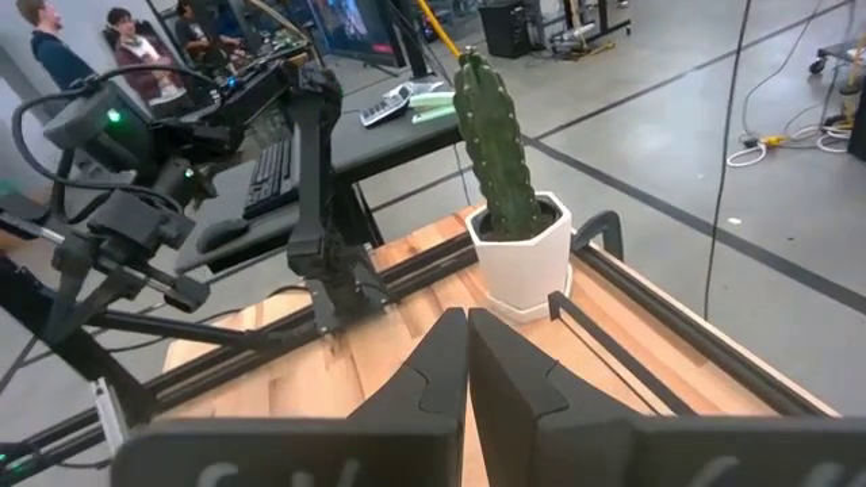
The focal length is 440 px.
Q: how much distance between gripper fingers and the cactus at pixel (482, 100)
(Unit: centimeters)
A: approx. 42.0 cm
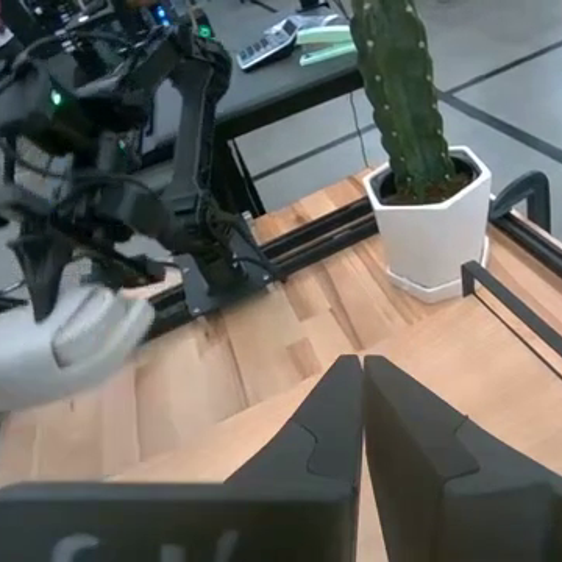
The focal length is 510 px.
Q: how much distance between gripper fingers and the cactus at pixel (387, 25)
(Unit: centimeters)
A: approx. 42.1 cm
